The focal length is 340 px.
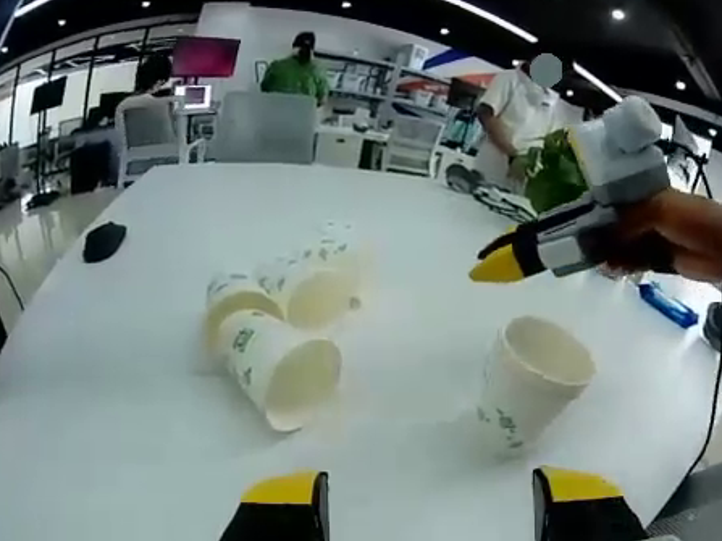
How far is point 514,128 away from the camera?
1.45 m

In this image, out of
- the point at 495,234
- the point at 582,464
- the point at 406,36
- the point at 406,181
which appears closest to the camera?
the point at 582,464

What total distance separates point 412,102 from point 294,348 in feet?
15.54

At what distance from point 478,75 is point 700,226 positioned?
212.67 inches

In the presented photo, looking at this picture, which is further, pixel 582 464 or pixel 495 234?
pixel 495 234

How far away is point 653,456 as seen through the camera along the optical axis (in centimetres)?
21.5

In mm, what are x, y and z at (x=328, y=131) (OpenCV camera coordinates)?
(-296, -1108, 2572)

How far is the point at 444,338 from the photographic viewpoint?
368 mm

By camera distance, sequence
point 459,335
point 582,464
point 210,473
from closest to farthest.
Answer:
1. point 210,473
2. point 582,464
3. point 459,335

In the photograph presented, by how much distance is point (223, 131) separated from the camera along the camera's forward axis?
1402mm

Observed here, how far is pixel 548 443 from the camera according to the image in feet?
0.79

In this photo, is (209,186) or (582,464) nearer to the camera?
(582,464)

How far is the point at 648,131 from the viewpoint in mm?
157

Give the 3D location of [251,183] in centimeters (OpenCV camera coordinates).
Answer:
(-28.1, -22.1, 80.9)

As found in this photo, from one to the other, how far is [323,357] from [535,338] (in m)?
0.16

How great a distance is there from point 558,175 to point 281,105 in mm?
1255

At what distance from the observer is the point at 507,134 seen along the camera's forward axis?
1459mm

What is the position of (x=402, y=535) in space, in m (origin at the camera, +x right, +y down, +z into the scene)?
(0.018, 0.168, 0.169)

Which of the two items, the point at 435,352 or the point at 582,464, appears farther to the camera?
the point at 435,352

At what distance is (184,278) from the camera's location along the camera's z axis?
0.40m

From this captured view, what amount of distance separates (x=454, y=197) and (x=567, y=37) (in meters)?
4.16

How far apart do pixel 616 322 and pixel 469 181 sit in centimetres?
80.6

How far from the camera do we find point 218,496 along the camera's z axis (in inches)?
6.98
